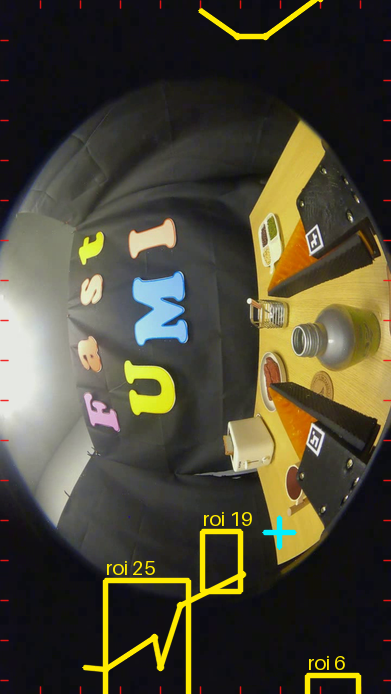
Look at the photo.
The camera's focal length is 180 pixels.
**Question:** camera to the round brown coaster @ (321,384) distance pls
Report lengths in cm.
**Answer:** about 25.9 cm

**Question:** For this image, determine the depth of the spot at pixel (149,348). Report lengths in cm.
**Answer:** about 80.6 cm

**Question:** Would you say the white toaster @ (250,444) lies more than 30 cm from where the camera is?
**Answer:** yes

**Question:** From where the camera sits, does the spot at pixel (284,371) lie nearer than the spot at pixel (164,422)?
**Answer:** yes

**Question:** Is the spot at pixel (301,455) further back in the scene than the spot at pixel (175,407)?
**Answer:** no

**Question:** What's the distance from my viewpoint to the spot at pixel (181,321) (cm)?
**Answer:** about 77.4 cm

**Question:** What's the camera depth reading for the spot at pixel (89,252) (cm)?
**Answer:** about 74.3 cm

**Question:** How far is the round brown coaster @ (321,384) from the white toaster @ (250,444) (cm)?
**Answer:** about 36.7 cm

